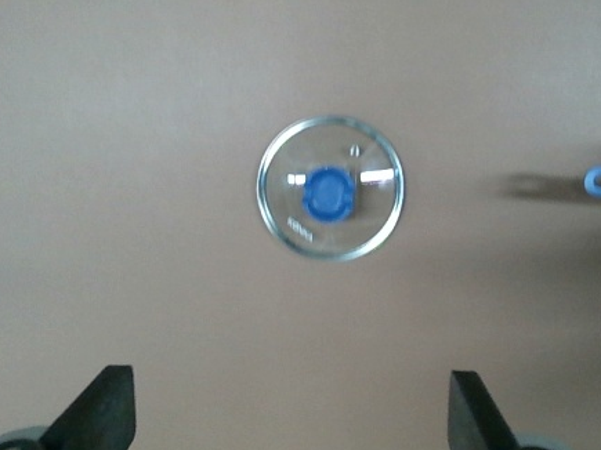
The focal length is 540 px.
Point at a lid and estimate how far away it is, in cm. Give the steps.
Position in the image: (332, 189)
Opposite edges: (257, 188), (404, 188)
Apparent size = 404 - 257 = 147 px
True size ≈ 17.4 cm
Depth = focal length · true size / apparent size = 540 · 17.4 / 147 = 63.9 cm
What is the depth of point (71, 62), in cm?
63.1
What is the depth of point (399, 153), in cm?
63.0
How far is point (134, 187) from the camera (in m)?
0.646
